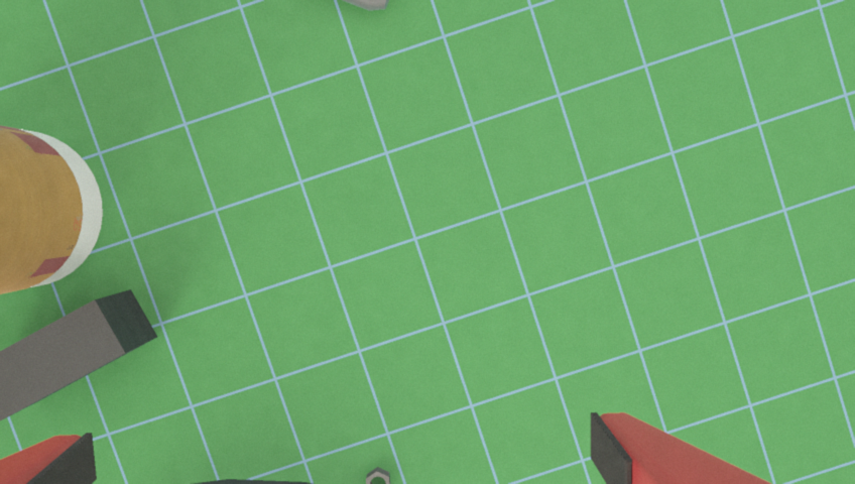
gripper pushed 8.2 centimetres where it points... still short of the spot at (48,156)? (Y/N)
Y.
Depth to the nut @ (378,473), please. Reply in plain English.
The nut @ (378,473) sits about 26.4 centimetres away.
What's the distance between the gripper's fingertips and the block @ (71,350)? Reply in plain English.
15.5 centimetres.
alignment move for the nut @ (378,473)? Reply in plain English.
The offset is 0.1 centimetres to the right and 7.0 centimetres down.
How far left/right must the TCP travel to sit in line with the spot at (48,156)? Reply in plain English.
Should be 12.0 centimetres to the left.
